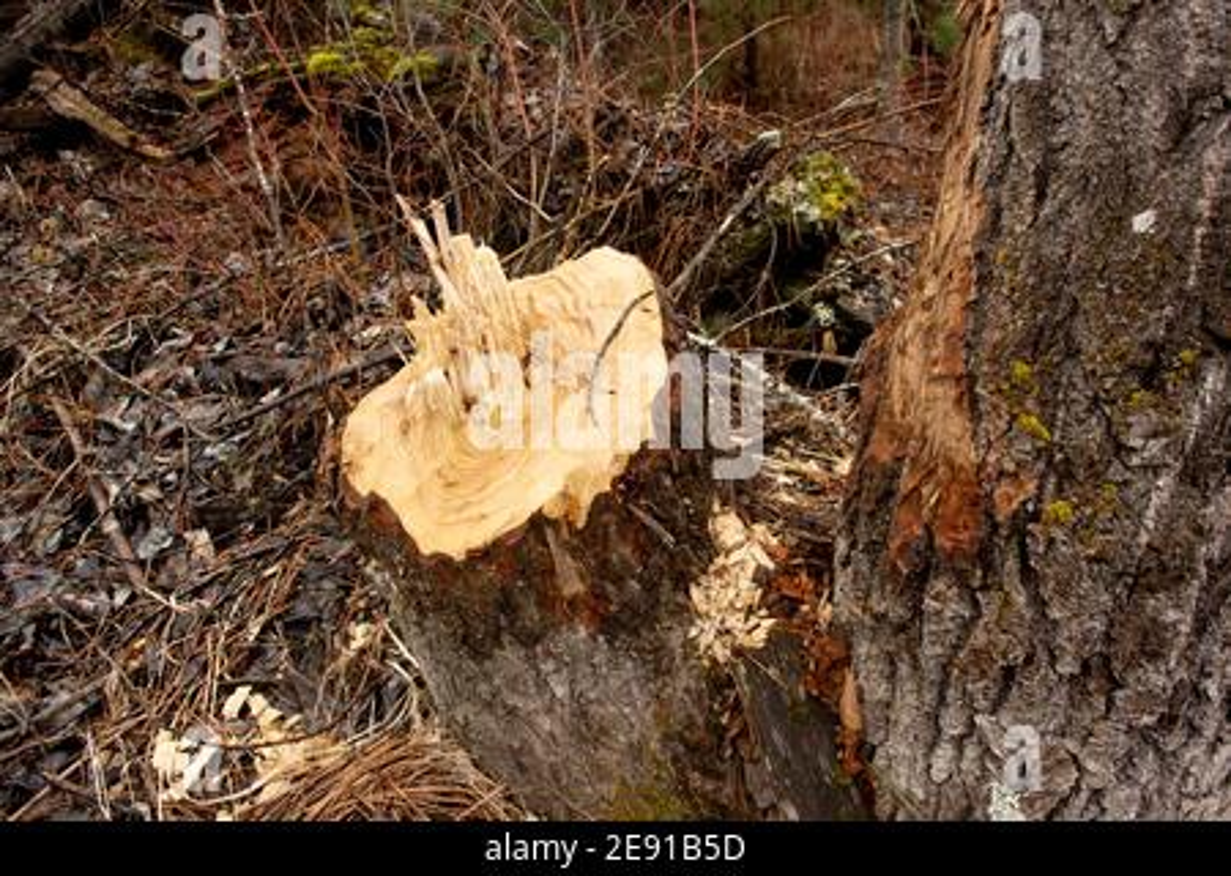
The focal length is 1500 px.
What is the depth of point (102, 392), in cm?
201.1
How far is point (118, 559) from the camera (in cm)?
172.2
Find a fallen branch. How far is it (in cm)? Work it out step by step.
Position in the image: (313, 387)
Endpoints: (217, 428), (400, 351)
Size in the image = √((400 - 217)² + (428 - 351)²) = 199 px
Actual size ≈ 24.5 cm
Depth = focal length × actual size / size in the image = 1500 × 24.5 / 199 = 184.7 cm
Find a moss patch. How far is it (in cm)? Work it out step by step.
Position in the image: (813, 192)
Endpoints: (770, 212), (854, 176)
Size in the image = √((854 - 770)² + (212 - 176)²) = 91 px
Actual size ≈ 13.2 cm
Depth = focal length × actual size / size in the image = 1500 × 13.2 / 91 = 217.6 cm
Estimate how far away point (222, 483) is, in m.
1.808
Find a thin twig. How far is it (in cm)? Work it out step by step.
Position in the image: (102, 502)
Endpoints: (56, 401), (143, 592)
Size in the image = √((143 - 56)² + (592 - 401)²) = 210 px
Actual size ≈ 24.9 cm
Depth = focal length × actual size / size in the image = 1500 × 24.9 / 210 = 177.9 cm
